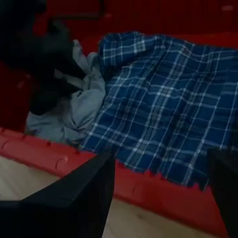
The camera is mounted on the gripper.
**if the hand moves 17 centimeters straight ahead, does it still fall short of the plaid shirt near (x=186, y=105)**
yes

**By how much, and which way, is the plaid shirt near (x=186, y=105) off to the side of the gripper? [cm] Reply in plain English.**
Seen from the wrist camera, the plaid shirt near (x=186, y=105) is offset from the fingertips by 6.5 centimeters to the right.

